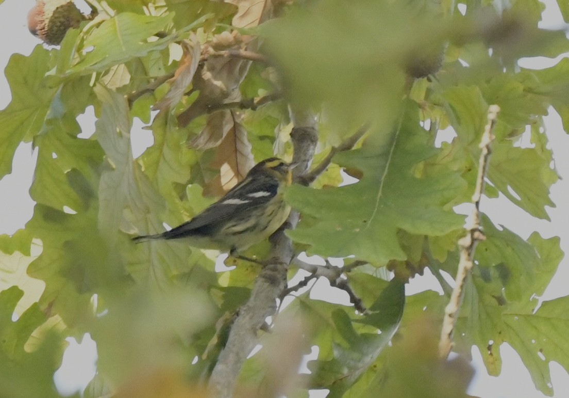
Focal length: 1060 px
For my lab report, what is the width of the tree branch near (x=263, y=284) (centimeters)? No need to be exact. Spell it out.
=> Two centimetres.
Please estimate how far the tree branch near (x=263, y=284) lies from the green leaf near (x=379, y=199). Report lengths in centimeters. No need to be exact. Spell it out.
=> Eleven centimetres.
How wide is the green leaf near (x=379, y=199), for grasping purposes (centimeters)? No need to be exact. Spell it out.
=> Twelve centimetres.
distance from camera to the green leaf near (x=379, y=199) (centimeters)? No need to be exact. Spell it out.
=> Seventy-five centimetres.
